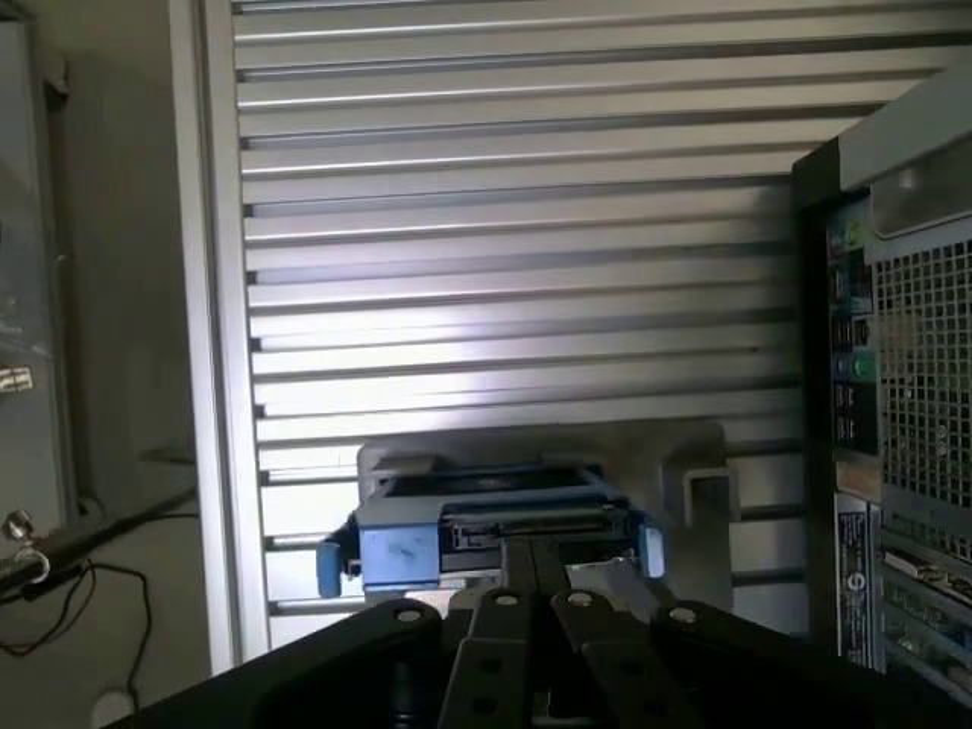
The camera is 35.5 centimetres above the table.
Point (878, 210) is 6.2 centimetres above the table.
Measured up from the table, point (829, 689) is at 27.3 centimetres.
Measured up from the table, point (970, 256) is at 11.5 centimetres.
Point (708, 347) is 0.0 centimetres above the table.
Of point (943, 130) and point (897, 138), point (897, 138) is lower.
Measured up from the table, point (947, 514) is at 9.7 centimetres.
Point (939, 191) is 10.2 centimetres above the table.
